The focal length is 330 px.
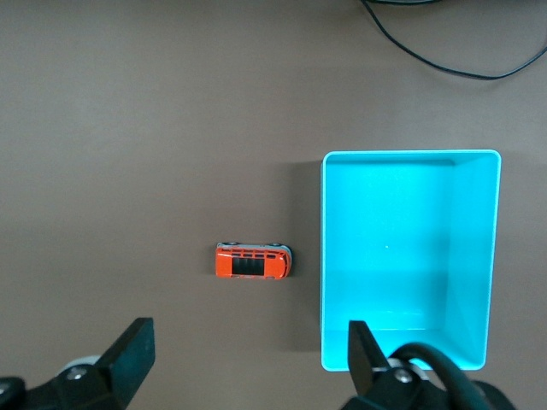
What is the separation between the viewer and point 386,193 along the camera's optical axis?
0.55m

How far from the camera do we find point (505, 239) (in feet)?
1.83

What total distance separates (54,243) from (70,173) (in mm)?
127

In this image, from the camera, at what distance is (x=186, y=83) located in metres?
0.53

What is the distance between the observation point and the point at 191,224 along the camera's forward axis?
0.56 metres

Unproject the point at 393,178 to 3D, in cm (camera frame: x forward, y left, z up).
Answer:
(54.6, -19.5, 4.5)

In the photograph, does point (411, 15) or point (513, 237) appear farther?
point (513, 237)

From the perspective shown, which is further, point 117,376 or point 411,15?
point 411,15

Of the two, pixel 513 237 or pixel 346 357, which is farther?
pixel 513 237

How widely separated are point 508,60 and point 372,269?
0.40m

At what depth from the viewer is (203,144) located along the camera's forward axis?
544 millimetres

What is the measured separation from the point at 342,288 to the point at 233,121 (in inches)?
13.23

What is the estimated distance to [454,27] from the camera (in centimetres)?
51.7

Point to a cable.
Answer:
[438,66]

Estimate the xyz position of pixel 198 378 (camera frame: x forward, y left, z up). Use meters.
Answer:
(0.596, 0.140, -0.314)

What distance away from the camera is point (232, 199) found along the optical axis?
556mm

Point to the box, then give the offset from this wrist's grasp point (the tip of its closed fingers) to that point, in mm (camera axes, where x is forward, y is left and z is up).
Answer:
(402, 257), offset (398, -226, -28)

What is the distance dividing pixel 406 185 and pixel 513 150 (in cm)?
18.4

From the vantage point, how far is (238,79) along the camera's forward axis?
0.53 m

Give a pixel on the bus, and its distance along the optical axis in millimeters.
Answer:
[253,260], 512 millimeters
